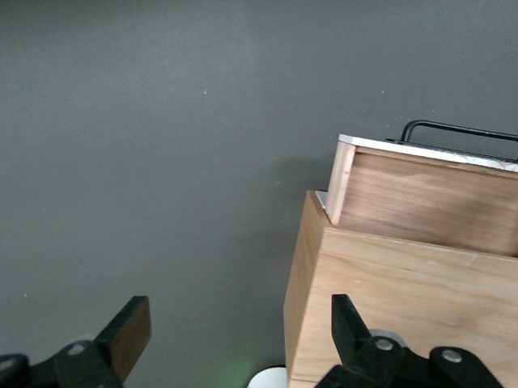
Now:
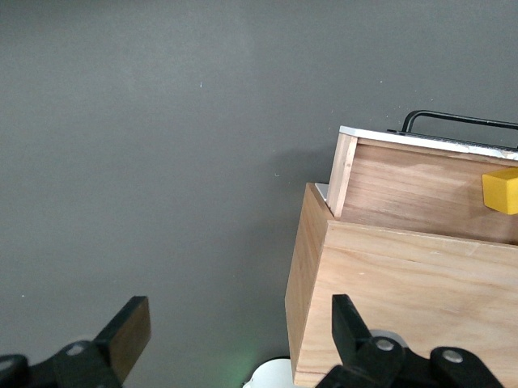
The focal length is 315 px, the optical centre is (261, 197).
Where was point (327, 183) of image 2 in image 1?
[326, 190]
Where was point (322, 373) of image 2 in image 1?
[316, 380]
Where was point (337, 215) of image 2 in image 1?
[334, 222]
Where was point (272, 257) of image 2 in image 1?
[271, 264]
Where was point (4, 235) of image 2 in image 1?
[10, 234]
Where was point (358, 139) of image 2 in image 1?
[357, 147]
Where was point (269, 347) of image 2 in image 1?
[267, 355]
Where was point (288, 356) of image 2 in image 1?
[284, 364]
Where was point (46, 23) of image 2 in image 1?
[59, 31]
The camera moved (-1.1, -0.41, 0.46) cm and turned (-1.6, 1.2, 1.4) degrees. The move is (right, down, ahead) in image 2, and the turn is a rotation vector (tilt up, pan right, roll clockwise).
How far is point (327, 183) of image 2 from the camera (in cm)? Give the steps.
Same point in image 1: (326, 190)
Lens distortion: small
Without the rotation = (326, 190) rotated by (1.6, -1.2, -1.4) degrees = (319, 180)
Parallax in x = 319 - 327 = -8 px, too small to triangulate
Depth by eye ≈ 58.0 cm
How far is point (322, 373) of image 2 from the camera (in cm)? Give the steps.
Same point in image 1: (316, 380)
Lens distortion: small
Without the rotation = (316, 380) rotated by (1.6, -1.2, -1.4) degrees = (313, 367)
Parallax in x = 313 - 322 = -9 px, too small to triangulate
Depth by eye ≈ 44.6 cm
